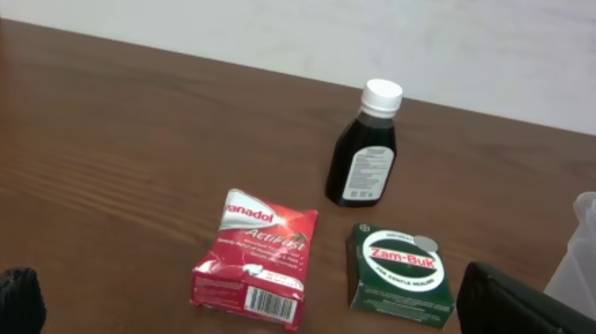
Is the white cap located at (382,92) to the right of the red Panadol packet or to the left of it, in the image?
Right

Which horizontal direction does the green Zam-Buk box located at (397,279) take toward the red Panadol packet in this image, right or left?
Left

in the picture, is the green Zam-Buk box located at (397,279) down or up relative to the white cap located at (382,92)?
Down

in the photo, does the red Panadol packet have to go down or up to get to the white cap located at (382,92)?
Up

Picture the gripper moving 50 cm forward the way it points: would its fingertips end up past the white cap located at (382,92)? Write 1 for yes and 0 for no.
1

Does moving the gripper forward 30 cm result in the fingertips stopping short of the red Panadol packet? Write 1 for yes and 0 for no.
0

